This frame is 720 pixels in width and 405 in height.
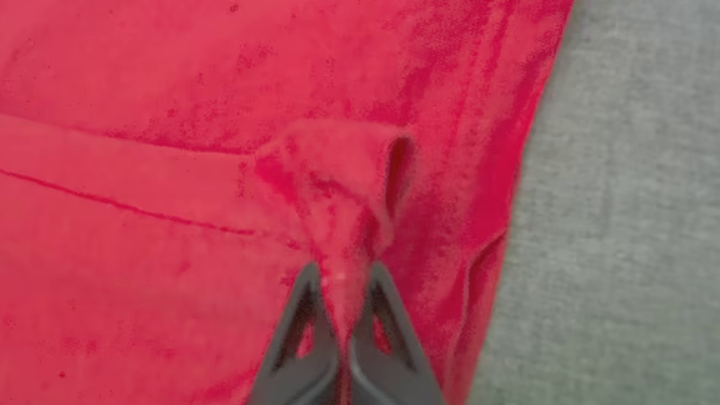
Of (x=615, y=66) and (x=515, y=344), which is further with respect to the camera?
(x=615, y=66)

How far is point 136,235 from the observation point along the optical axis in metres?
0.125

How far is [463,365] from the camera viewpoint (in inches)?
4.41

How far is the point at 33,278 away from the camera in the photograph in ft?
0.416

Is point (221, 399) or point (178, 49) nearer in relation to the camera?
point (221, 399)

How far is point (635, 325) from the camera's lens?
0.113 metres

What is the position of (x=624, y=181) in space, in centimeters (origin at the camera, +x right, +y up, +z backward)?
(5.4, 0.4, -12.6)

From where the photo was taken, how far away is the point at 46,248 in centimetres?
12.8

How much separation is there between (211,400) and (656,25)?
12.7 cm

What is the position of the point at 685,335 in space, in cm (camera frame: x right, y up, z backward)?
(5.9, -2.4, -11.2)

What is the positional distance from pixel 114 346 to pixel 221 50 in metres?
0.074

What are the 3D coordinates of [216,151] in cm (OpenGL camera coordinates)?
(-3.2, 1.1, -13.5)

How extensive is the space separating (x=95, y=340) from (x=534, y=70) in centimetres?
10.9

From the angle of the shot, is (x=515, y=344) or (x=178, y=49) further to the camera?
(x=178, y=49)

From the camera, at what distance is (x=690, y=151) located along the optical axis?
128mm

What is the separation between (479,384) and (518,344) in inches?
0.42

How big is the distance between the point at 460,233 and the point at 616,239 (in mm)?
31

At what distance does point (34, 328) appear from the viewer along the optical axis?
0.404 feet

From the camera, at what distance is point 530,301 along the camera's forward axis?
0.117 meters

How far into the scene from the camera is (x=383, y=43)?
136mm

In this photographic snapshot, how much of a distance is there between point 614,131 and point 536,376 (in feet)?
0.182
